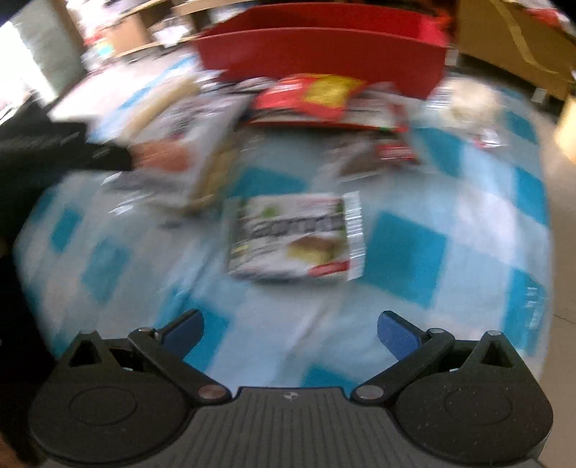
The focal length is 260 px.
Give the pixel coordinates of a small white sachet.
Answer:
[293, 238]

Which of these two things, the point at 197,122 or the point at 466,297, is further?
the point at 197,122

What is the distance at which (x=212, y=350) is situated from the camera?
152mm

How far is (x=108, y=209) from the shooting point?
21.8 centimetres

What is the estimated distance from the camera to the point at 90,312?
0.575ft

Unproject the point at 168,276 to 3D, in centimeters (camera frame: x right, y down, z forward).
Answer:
(-8.7, 1.8, 17.7)

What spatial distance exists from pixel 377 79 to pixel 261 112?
124 mm

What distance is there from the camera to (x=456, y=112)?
17.4 centimetres

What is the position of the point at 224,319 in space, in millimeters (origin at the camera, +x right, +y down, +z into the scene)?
(-40, 43, 159)

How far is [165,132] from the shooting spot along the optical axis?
16.2 cm

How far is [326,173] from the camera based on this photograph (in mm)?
193

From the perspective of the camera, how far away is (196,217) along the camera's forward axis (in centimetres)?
19.4

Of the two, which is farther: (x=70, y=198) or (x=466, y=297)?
(x=70, y=198)

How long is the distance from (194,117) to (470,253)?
8.66 inches

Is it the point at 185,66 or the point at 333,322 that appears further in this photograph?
the point at 185,66

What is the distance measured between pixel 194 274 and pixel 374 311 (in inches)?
4.67

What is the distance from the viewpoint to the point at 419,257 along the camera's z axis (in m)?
0.157

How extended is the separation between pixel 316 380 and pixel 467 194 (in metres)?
0.169

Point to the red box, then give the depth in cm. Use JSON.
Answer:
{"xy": [324, 54], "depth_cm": 20.9}
